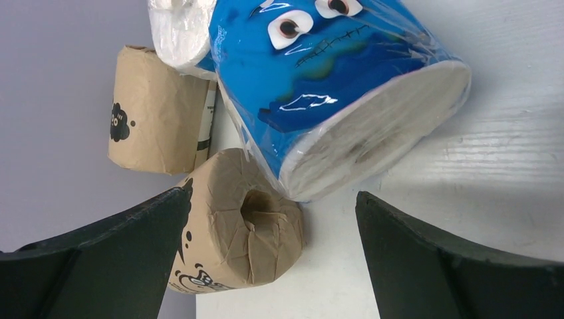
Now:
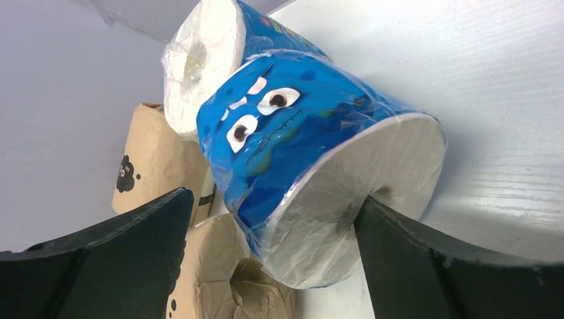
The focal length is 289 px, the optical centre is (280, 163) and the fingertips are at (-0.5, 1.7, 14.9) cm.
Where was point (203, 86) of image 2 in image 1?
[199, 6]
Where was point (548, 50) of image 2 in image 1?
out of view
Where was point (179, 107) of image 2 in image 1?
[173, 38]
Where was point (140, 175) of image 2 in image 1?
[134, 121]
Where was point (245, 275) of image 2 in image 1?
[253, 207]
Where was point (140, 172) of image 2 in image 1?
[134, 118]
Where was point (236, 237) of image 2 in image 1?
[242, 169]
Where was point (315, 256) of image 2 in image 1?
[326, 169]
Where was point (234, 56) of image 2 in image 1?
out of view
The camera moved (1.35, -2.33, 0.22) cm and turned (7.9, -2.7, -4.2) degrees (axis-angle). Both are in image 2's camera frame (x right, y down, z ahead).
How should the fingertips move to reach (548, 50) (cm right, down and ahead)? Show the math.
Match in image 1: out of view, so can't triangulate
Depth: about 14.9 cm
Right of the camera: about 14.0 cm
Down from the camera: about -5.9 cm
From the fingertips = (right, down, depth) - fingertips = (14.0, -5.9, 14.9) - (-0.5, 1.7, 14.9) = (14.5, -7.6, 0.0) cm
Would the fingertips close on that exact spot? no
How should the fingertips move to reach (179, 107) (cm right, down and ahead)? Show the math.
Match in image 1: (173, 38)
Lens distortion: small
Corrected for the turn = (173, 38) rotated by (-7.9, 2.7, 4.2) degrees = (200, 78)
Parallax in y = 78 - 107 = -29 px
Pixels from centre = 78 - 163 = -85 px
Depth = (focal length * move down - pixels from centre * move ahead) / parallax = (289 * (-2.33) - (-85) * 0.22) / (-29) = (-673.37 - (-18.7)) / (-29) = -654.67 / (-29) = 22.6 cm
Right of the camera = (x - centre x) * depth / focal length = (179 - 280) * 22.6 / 289 = -7.9 cm
Down from the camera = (y - centre y) * depth / focal length = (107 - 163) * 22.6 / 289 = -4.4 cm
From the fingertips = (right, down, depth) - fingertips = (-7.9, -4.4, 22.6) - (-0.5, 1.7, 14.9) = (-7.4, -6.1, 7.7) cm
Would the fingertips close on that exact spot? no
